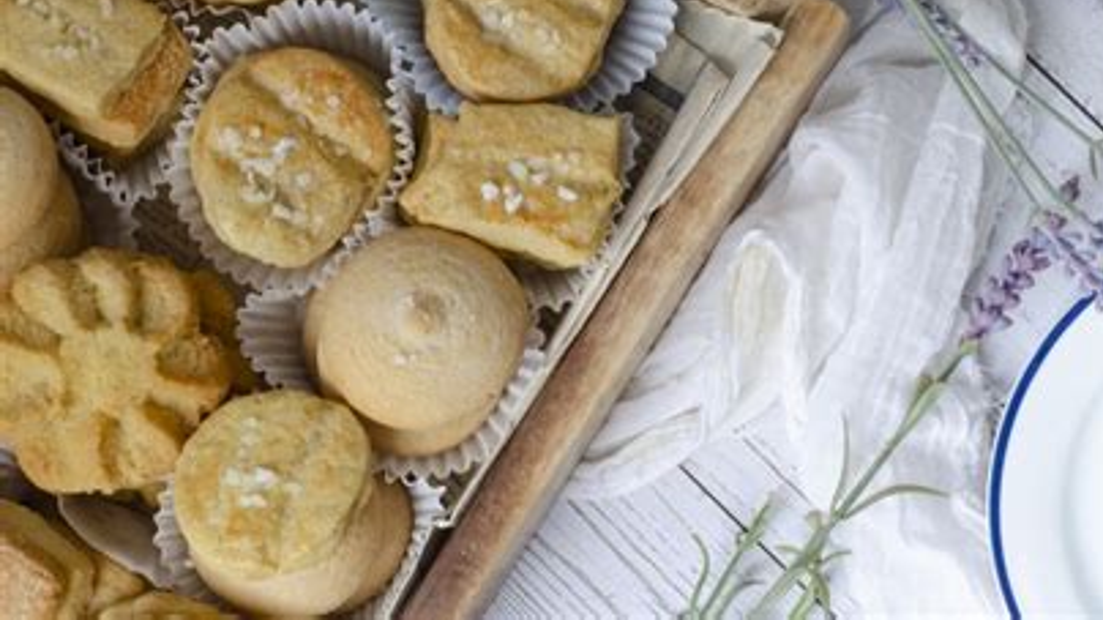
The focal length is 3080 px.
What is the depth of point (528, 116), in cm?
78.4
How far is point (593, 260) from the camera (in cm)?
79.5
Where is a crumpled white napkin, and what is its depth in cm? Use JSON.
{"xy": [855, 293], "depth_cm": 82.8}
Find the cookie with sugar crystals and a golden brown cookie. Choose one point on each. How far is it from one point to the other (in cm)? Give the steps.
Cookie with sugar crystals: at (290, 154), depth ≈ 78.7 cm
Golden brown cookie: at (288, 506), depth ≈ 77.3 cm
Difference in the image plane ≈ 8.9 cm
Depth difference = 78.7 - 77.3 = 1.4 cm
Straight-line distance = sqrt(difference in the image plane^2 + depth difference^2) = sqrt(8.9^2 + 1.4^2) = 9.0 cm
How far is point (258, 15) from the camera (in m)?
0.820
